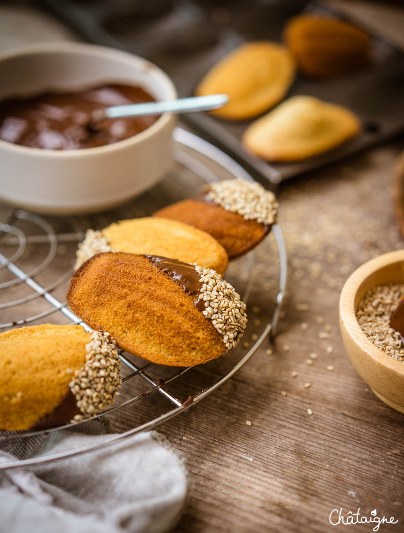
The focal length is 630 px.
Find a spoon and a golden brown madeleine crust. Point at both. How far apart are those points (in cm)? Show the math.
Spoon: at (163, 107), depth ≈ 32.5 cm
Golden brown madeleine crust: at (143, 310), depth ≈ 24.3 cm
Gap across the image ≈ 10.0 cm
Depth gap = 32.5 − 24.3 = 8.2 cm
Total distance = √(gap across the image² + depth gap²) = √(10.0² + 8.2²) = 12.9 cm
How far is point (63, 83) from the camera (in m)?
0.362
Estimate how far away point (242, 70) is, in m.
0.422
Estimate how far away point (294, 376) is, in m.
0.276
